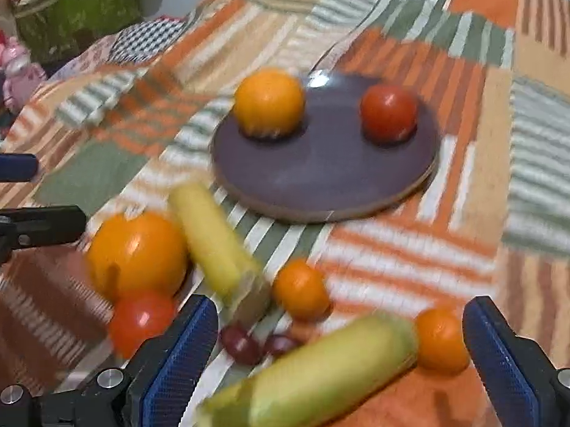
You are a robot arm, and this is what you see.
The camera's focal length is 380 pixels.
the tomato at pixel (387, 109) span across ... 4.6 centimetres
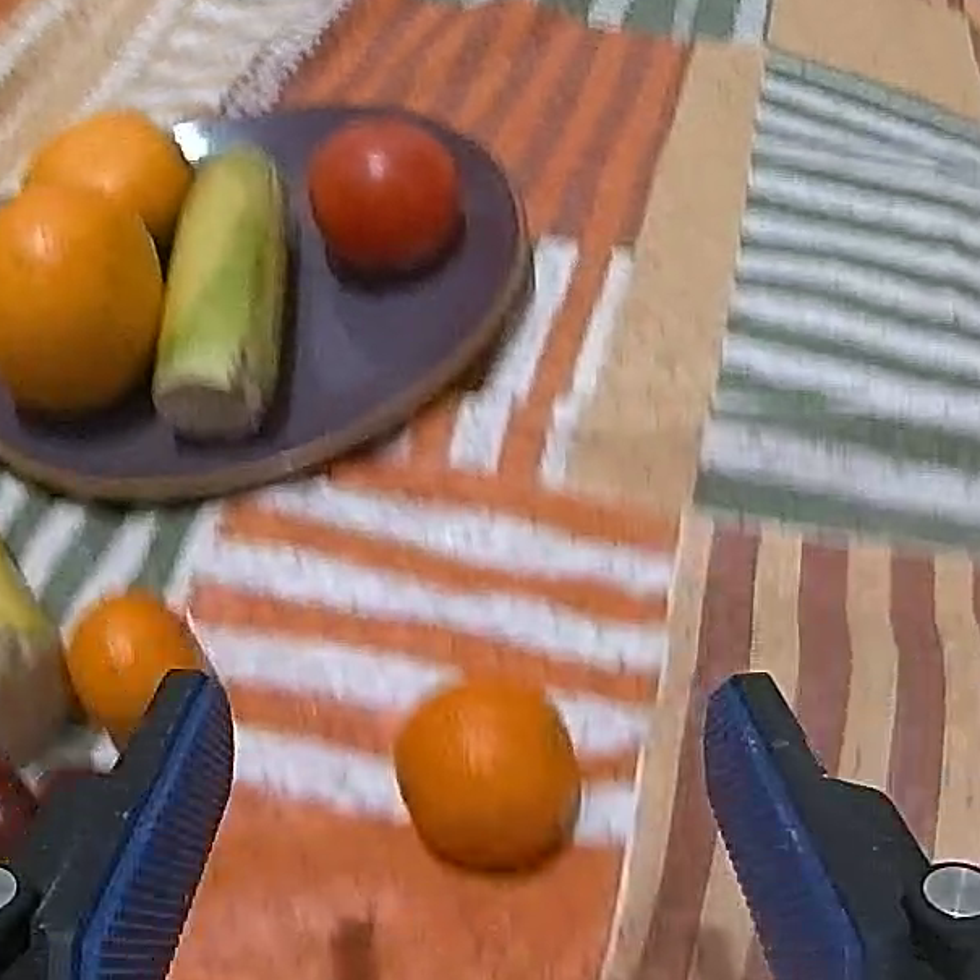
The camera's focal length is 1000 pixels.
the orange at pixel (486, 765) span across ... 3.3 centimetres
